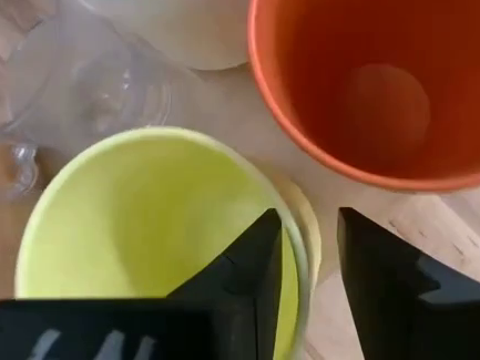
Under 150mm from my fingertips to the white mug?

yes

